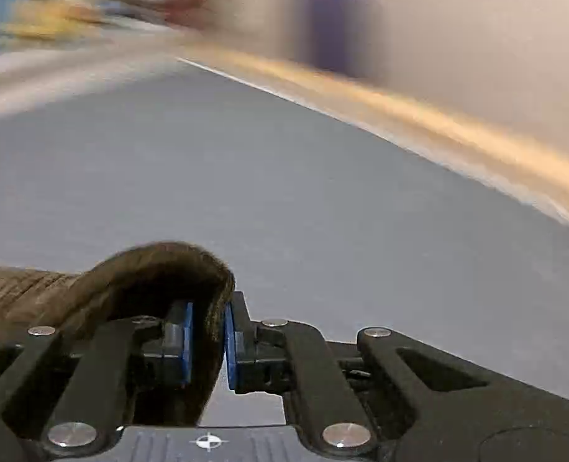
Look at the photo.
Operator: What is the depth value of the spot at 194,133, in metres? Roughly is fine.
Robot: 0.83 metres
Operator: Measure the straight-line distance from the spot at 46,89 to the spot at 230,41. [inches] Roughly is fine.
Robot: 25 inches
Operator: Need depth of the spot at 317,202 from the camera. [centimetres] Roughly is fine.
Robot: 56 centimetres
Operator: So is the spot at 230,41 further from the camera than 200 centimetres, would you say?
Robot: nope
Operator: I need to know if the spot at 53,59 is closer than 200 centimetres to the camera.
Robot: yep
